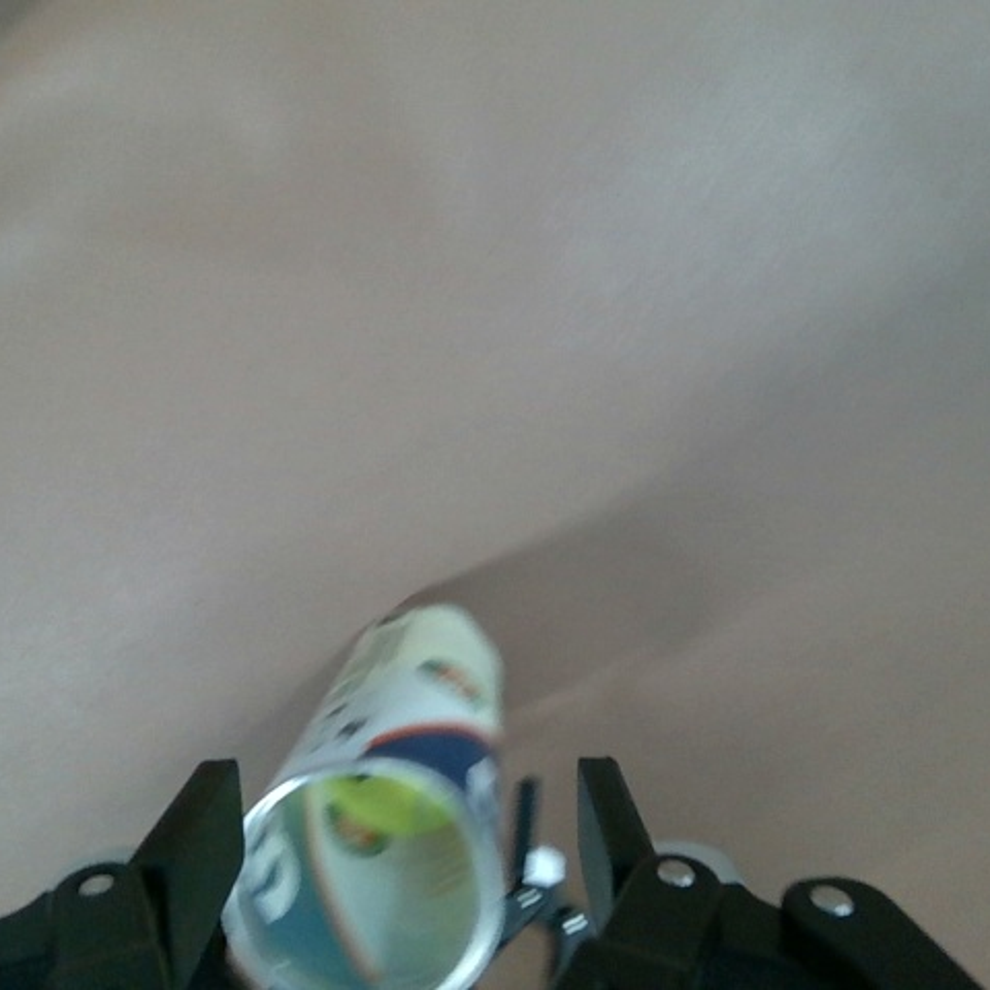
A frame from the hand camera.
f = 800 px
does the yellow-green tennis ball fall within 1.8 in of gripper tips
Answer yes or no.

No.

does the can fall within 10 in of gripper tips
Answer yes or no.

Yes.

